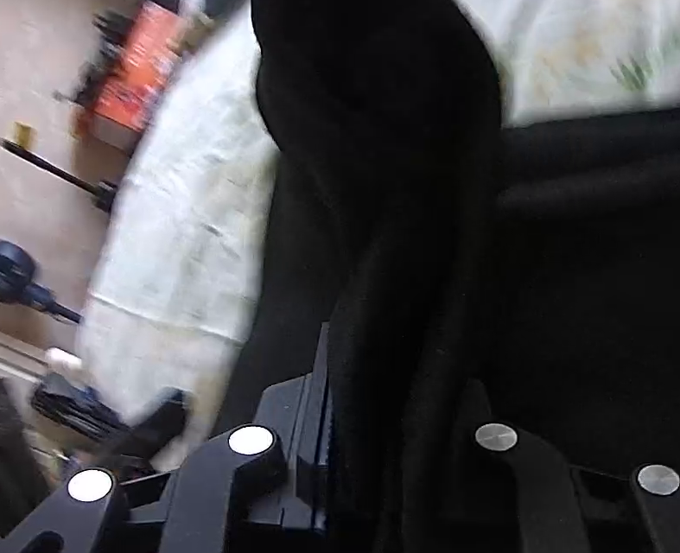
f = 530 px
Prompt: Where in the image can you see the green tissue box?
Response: I can't spot any green tissue box.

